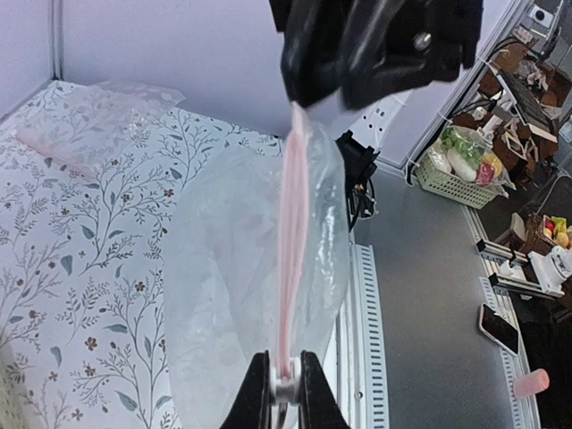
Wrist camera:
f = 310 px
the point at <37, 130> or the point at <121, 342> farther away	the point at <37, 130>
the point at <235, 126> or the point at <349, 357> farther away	the point at <235, 126>
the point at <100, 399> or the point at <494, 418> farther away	the point at <494, 418>
